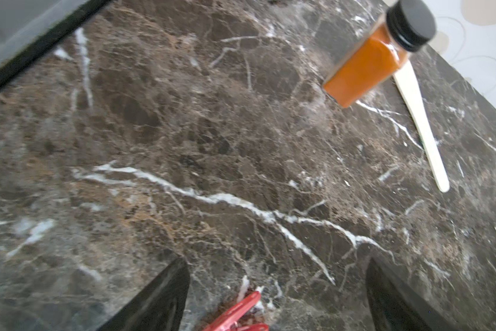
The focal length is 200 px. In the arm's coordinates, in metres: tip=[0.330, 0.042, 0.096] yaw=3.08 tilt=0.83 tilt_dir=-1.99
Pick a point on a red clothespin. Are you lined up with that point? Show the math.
Red clothespin: pixel (238, 311)
Going straight down, the gripper lands at: (240, 247)
Gap right in the picture: about -0.001 m
Gap up in the picture: about -0.041 m
Picture right, in the arm's axes = (cos(yaw), sin(yaw)) = (cos(3.08), sin(3.08)) = (-0.998, 0.062)
Picture up, in the arm's axes = (-sin(yaw), cos(yaw)) = (-0.062, -0.998)
Move = gap right * picture right + gap up * picture up = -0.001 * (-0.998, 0.062) + (-0.041) * (-0.062, -0.998) = (0.004, 0.041) m
New position = tip + move = (0.330, 0.042) + (0.004, 0.041) = (0.334, 0.083) m
Distance to move = sqrt(0.004^2 + 0.041^2) = 0.041 m
Lined up (within 0.02 m)? 0.041 >= 0.02, so no
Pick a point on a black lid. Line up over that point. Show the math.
Black lid: pixel (411, 22)
Going straight down, the gripper lands at: (240, 247)
Gap right in the picture: about 0.105 m
Gap up in the picture: about 0.161 m
Picture right, in the arm's axes = (cos(yaw), sin(yaw)) = (cos(3.08), sin(3.08)) = (-0.998, 0.062)
Picture up, in the arm's axes = (-sin(yaw), cos(yaw)) = (-0.062, -0.998)
Move = gap right * picture right + gap up * picture up = 0.105 * (-0.998, 0.062) + 0.161 * (-0.062, -0.998) = (-0.115, -0.154) m
New position = tip + move = (0.330, 0.042) + (-0.115, -0.154) = (0.215, -0.112) m
Distance to move = sqrt((-0.115)^2 + (-0.154)^2) = 0.192 m
Lined up before moving (within 0.02 m)? 0.192 >= 0.02, so no
